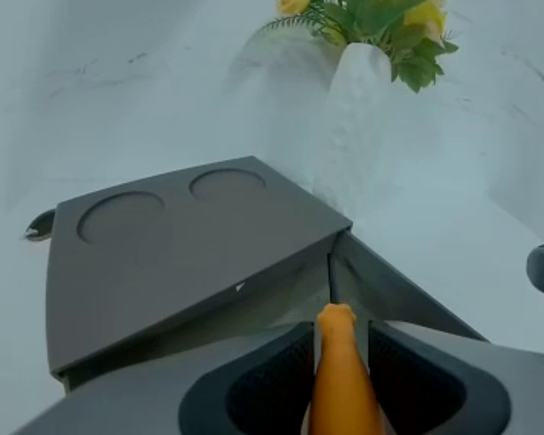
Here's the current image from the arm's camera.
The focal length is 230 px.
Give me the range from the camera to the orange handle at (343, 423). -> ~7.2 centimetres
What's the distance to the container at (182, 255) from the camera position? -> ~15.8 centimetres
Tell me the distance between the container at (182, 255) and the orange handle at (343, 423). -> ~13.3 centimetres
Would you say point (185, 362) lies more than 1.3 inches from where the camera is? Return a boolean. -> true
